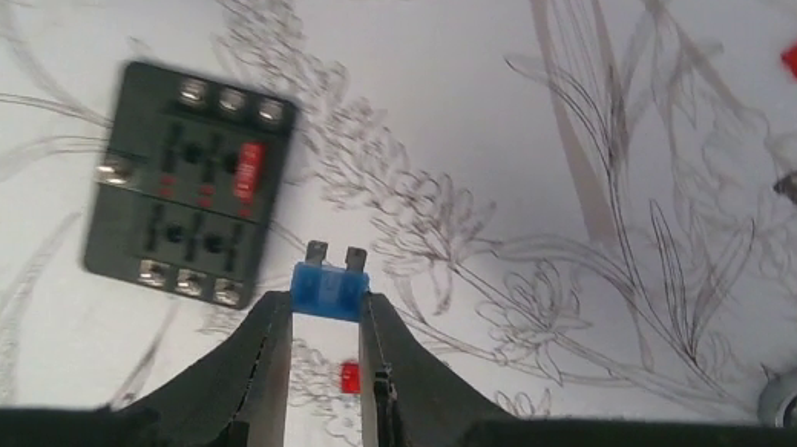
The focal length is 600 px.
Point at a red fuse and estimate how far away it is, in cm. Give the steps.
Position in the image: (250, 158)
Endpoints: (243, 201), (253, 143)
Size in the image = √((253 - 243)² + (201 - 143)²) = 59 px
Real size ≈ 2.0 cm
Distance from the camera = focal length · real size / size in the image = 600 · 2.0 / 59 = 20.3 cm
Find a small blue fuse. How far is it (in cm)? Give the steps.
Position in the image: (324, 291)
Endpoints: (292, 274), (368, 287)
Size in the image = √((368 - 292)² + (287 - 274)²) = 77 px
Real size ≈ 1.9 cm
Distance from the camera = focal length · real size / size in the image = 600 · 1.9 / 77 = 14.8 cm
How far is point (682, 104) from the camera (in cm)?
23.7
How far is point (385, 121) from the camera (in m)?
0.24
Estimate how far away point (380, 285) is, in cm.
24.6
